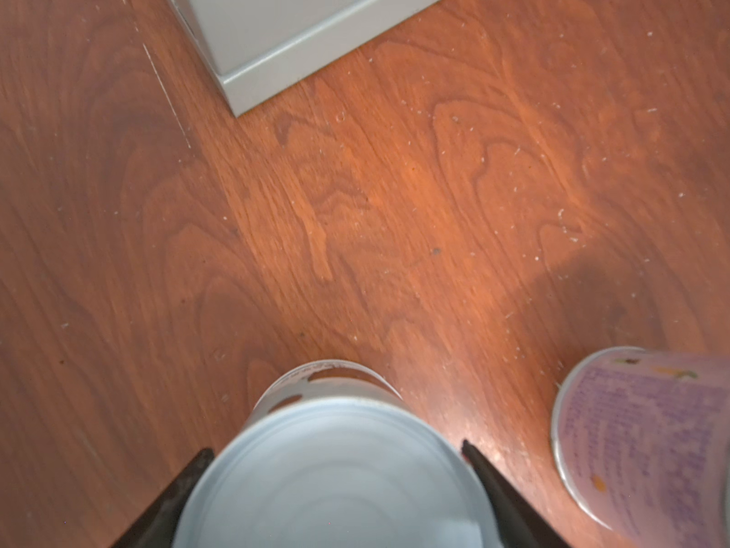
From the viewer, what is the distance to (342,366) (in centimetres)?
12.8

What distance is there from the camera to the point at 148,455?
0.378 ft

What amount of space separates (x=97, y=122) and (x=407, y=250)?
0.150 m

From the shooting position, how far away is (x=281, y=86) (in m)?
0.143

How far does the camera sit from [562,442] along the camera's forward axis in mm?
136

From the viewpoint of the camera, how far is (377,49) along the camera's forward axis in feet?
0.512

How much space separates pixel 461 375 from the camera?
5.49 inches

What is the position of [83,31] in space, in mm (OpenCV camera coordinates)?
(-131, -105, 136)

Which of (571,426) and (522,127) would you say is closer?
(571,426)

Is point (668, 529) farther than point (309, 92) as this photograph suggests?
No

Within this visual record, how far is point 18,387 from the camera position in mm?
111

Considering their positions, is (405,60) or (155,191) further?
(405,60)

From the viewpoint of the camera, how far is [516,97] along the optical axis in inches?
6.46

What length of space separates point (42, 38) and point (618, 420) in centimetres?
28.1

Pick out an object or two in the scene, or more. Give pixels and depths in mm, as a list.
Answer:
- white tin [336, 498]: 67 mm

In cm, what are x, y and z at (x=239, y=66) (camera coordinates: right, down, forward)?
(-5.1, -7.7, 12.2)

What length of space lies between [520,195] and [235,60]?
0.451 ft

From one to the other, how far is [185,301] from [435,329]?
110 millimetres
